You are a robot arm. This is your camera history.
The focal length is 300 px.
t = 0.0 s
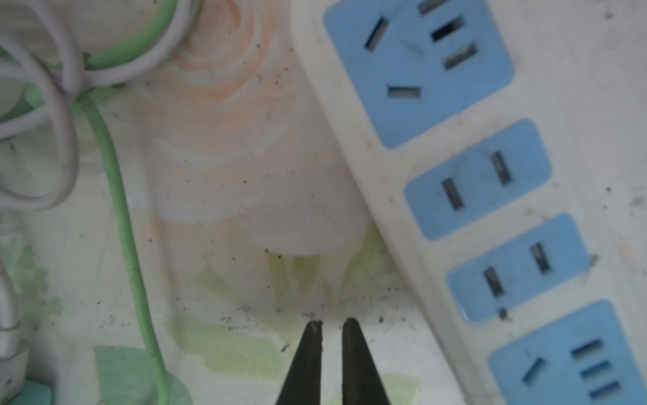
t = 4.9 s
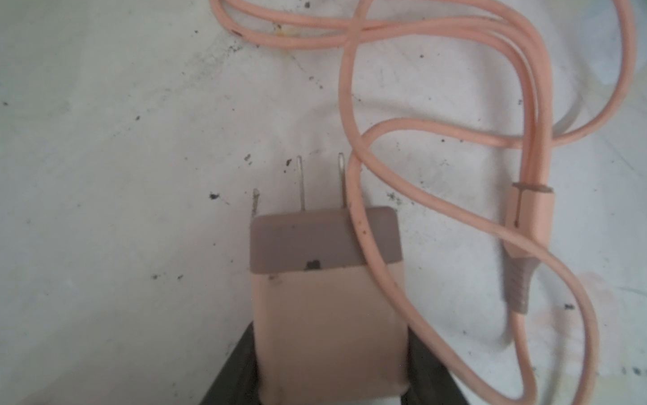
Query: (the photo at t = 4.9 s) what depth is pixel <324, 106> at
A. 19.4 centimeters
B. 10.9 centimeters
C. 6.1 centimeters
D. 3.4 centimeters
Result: B.
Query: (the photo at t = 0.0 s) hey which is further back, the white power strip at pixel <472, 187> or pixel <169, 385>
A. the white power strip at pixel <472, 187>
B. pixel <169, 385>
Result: B.
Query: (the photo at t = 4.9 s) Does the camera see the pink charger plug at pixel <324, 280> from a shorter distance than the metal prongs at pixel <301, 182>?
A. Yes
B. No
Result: A.
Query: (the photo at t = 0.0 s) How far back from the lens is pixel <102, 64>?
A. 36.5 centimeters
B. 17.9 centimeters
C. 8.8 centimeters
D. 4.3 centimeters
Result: C.
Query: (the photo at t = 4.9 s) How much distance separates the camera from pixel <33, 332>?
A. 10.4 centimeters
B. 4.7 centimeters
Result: A.
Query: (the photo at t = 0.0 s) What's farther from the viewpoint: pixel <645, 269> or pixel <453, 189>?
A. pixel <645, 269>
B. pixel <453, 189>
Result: A.
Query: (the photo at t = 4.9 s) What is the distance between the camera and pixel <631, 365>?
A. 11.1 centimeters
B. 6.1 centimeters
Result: A.
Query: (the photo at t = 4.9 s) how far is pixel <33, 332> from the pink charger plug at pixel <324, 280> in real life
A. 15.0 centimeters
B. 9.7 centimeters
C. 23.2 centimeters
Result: B.
